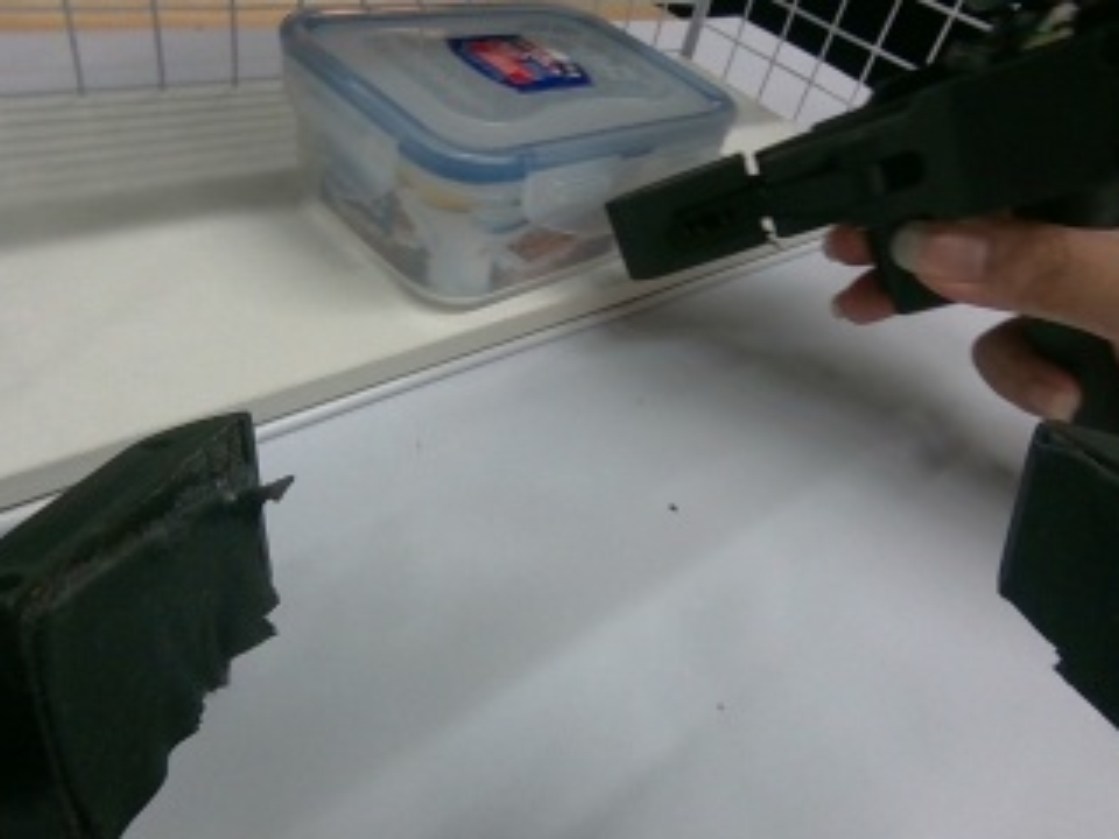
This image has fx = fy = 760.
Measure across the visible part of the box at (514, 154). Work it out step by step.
Actual span: about 13.0 cm
Endpoints: (302, 161), (718, 149)
Span in the image = sqrt((718 - 302)^2 + (161 - 149)^2) = 416 px
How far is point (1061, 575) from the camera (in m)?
0.08
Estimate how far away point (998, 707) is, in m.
0.18
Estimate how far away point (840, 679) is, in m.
0.18
